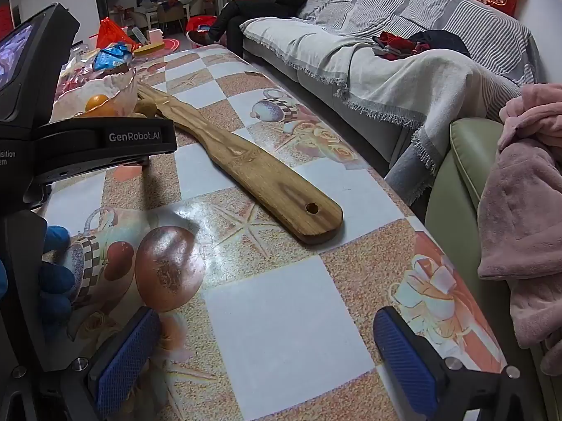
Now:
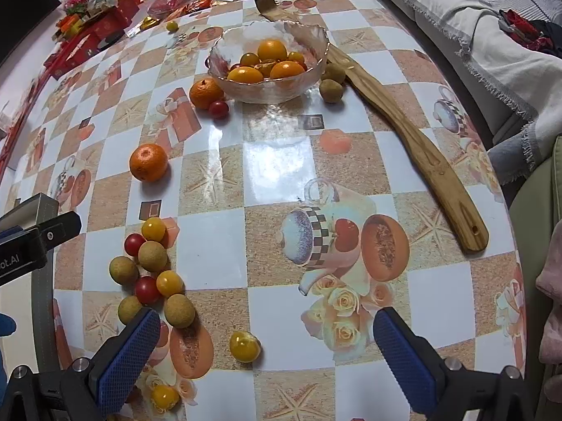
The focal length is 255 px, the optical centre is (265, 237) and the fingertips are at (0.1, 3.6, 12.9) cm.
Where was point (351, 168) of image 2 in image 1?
[139, 188]
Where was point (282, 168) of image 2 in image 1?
[74, 207]
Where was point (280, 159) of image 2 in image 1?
[75, 199]
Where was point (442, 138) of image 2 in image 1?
[259, 132]
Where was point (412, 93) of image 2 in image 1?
[229, 105]
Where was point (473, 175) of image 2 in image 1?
[305, 152]
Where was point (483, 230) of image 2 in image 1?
[329, 205]
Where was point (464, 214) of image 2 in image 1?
[289, 194]
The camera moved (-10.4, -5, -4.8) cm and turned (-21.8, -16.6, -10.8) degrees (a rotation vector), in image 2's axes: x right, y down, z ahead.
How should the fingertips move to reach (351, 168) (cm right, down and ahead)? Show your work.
In image 1: (139, 188)
Lens distortion: too large to triangulate
Depth by eye ≈ 20.4 cm
Right of the camera ≈ 7.4 cm
Down from the camera ≈ -6.0 cm
Offset = (right, down, depth) - fingertips = (7.4, -6.0, 20.4) - (0.1, 3.6, 12.9) = (7.3, -9.6, 7.5) cm
Between the fingers? no
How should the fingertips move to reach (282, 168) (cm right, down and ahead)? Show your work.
In image 1: (74, 207)
Lens distortion: too large to triangulate
Depth by eye ≈ 21.4 cm
Right of the camera ≈ 1.4 cm
Down from the camera ≈ -6.0 cm
Offset = (right, down, depth) - fingertips = (1.4, -6.0, 21.4) - (0.1, 3.6, 12.9) = (1.3, -9.6, 8.5) cm
Between the fingers? no
